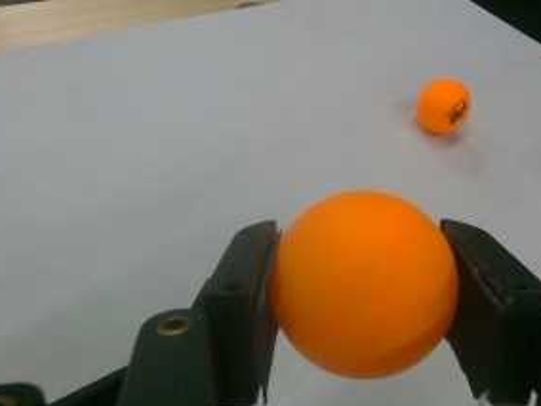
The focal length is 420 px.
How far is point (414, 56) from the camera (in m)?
0.398
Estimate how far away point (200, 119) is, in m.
0.285
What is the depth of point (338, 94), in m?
0.336
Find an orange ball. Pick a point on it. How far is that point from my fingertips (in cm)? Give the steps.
Where the fingertips would meet: pixel (353, 256), depth ~ 11.4 cm
Orange ball: pixel (442, 103), depth ~ 30.0 cm
Ahead = object depth - fingertip depth = 30.0 - 11.4 = 18.6 cm
Right of the fingertips ~ 8.1 cm
Down from the fingertips ~ -9.9 cm
Straight-line distance = sqrt(ahead**2 + right**2 + down**2) = sqrt(18.6**2 + 8.1**2 + (-9.9)**2) = 22.6 cm
